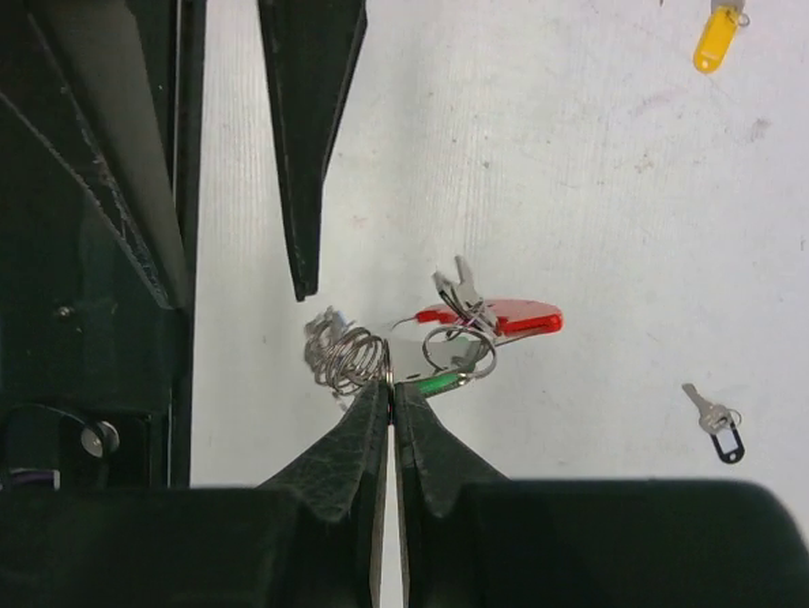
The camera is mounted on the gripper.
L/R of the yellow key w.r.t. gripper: Right
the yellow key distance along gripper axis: 0.36 metres
